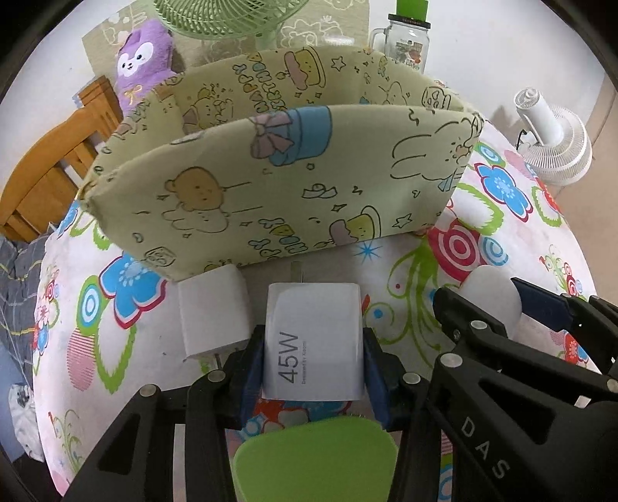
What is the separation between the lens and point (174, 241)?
0.105 meters

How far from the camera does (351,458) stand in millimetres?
95

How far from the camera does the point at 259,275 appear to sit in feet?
0.492

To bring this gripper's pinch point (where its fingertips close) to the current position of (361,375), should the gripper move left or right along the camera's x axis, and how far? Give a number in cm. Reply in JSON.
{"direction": "right", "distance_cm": 2.1}

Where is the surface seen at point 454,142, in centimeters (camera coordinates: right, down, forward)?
(6.6, -5.9, 8.4)

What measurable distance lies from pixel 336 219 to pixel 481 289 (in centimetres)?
9.0

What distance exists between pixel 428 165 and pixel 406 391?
0.320 ft

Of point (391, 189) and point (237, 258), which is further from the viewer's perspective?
point (237, 258)

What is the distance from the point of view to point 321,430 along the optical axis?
10.3 centimetres

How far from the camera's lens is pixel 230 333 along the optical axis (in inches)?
4.42

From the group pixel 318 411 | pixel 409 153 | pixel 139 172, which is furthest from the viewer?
pixel 318 411

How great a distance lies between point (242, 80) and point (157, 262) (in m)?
0.163

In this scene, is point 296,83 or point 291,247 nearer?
point 291,247

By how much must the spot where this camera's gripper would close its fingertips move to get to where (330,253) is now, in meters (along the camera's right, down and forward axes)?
(0.012, -0.046, 0.025)

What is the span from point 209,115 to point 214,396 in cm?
22.0

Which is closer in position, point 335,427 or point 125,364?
point 335,427

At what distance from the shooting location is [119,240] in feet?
0.296

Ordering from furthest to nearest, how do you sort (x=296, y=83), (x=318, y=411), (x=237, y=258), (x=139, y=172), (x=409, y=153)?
(x=296, y=83), (x=237, y=258), (x=318, y=411), (x=409, y=153), (x=139, y=172)

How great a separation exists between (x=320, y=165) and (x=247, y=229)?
49 millimetres

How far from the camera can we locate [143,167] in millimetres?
62

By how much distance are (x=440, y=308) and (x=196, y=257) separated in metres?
0.136

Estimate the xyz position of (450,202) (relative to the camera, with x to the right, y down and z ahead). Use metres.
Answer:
(0.119, -0.058, 0.173)

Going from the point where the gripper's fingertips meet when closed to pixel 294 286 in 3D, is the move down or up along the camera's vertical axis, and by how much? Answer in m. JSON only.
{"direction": "up", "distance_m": 0.027}

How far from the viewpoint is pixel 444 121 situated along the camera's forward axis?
7.3 centimetres

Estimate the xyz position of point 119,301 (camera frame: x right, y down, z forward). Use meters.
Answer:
(-0.157, 0.025, 0.145)

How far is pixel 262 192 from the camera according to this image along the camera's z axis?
0.295 feet

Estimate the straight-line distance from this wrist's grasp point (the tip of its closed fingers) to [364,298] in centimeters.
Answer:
3.8
